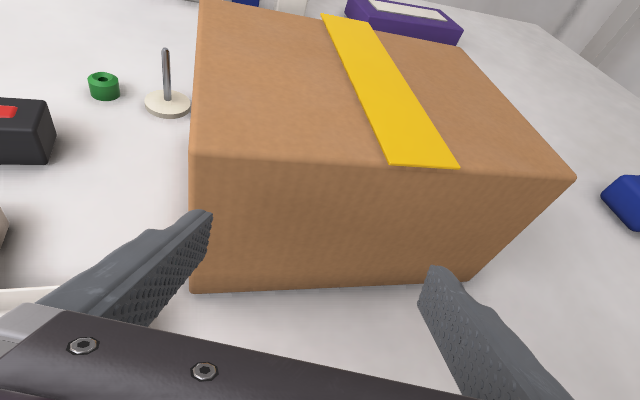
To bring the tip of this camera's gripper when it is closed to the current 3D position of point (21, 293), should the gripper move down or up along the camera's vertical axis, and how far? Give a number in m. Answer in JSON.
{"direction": "down", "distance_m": 0.041}

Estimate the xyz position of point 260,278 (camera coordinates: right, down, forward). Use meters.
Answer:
(-0.056, 0.073, 0.339)

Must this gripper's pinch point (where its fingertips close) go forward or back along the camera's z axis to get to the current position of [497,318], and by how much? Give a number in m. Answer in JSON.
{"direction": "back", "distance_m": 0.044}

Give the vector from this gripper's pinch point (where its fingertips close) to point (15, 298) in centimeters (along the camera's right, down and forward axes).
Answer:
(-23.3, 4.5, 9.5)

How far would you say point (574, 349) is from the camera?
1.351 ft

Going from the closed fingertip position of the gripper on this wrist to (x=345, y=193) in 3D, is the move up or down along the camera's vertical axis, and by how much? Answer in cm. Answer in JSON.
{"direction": "up", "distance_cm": 3.5}

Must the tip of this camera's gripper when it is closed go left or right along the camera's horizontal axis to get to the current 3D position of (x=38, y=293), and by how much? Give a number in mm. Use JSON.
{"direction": "left", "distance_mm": 217}

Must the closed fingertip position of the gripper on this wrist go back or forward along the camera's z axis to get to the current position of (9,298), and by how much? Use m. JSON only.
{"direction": "forward", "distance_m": 0.094}

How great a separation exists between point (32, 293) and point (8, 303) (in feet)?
0.074

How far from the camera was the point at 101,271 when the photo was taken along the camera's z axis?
0.103m

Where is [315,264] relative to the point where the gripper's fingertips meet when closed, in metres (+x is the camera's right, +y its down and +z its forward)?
(-0.003, 0.030, 0.155)

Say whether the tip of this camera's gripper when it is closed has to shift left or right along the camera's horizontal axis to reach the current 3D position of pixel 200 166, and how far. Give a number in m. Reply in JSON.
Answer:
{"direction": "left", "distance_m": 0.073}

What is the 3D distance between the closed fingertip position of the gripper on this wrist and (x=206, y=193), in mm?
102

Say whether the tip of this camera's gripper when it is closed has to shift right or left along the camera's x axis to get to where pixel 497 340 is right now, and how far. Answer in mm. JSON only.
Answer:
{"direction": "right", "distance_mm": 60}

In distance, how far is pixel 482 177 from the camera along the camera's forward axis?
285 millimetres

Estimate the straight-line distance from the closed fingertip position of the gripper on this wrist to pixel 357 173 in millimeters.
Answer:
91

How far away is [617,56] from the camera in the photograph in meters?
1.620

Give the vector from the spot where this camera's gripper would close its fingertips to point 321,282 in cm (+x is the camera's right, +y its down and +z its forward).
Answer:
(0.2, 5.3, 18.4)

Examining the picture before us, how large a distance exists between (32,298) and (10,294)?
14 millimetres
